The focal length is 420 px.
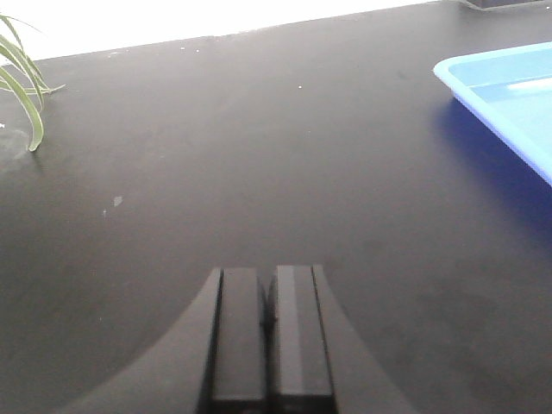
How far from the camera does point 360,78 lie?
1.706 ft

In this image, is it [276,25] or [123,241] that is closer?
[123,241]

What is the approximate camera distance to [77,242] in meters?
0.341

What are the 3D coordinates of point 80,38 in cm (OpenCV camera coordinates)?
(-33.9, -27.2, 78.0)

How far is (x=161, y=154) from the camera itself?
439 mm

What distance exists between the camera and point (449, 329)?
233 mm

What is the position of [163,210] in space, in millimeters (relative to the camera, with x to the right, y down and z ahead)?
(-87, 20, 360)

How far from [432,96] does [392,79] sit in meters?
0.064

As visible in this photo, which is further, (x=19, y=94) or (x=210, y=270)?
(x=19, y=94)

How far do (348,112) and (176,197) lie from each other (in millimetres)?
206

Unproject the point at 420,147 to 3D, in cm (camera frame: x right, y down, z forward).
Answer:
(13.7, -3.5, 38.0)

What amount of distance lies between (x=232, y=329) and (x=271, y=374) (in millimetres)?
13

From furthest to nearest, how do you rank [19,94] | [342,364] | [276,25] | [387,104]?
[276,25], [19,94], [387,104], [342,364]

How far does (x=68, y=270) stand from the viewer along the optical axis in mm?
316

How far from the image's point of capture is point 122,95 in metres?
0.589

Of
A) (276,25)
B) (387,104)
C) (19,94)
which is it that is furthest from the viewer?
(276,25)

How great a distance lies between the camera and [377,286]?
10.36 inches

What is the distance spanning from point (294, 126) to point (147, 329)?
26.0 centimetres

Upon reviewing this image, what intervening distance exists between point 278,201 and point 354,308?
121mm

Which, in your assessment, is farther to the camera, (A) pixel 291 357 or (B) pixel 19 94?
(B) pixel 19 94

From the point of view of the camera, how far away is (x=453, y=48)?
21.94 inches

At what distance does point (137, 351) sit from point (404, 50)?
1.651 feet

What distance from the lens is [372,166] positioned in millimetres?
367
